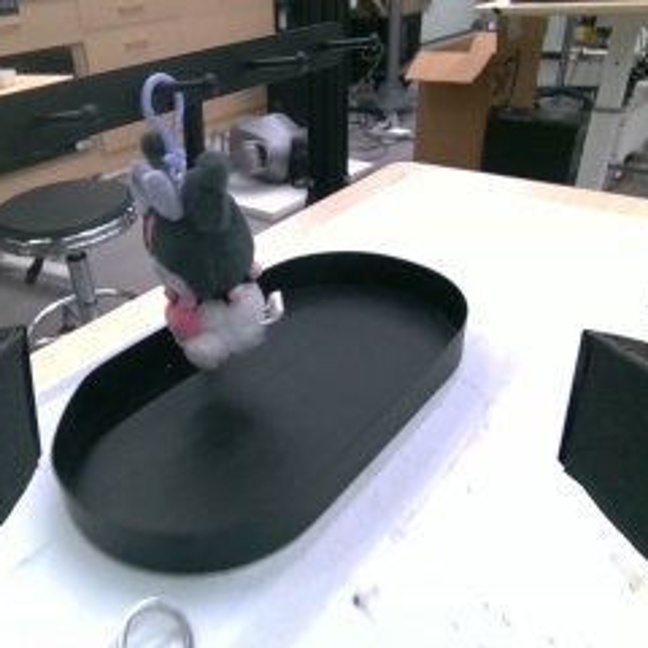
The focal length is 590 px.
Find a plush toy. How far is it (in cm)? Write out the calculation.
Position in the image: (198, 236)
Edges: (155, 133), (239, 352)
Apparent size = sqrt((239 - 155)^2 + (352 - 133)^2) = 235 px
Actual size ≈ 12.8 cm
Distance from the camera = focal length * actual size / apparent size = 590 * 12.8 / 235 = 32.1 cm
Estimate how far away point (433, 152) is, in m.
2.206
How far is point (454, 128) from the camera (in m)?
2.120
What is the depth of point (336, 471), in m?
0.279
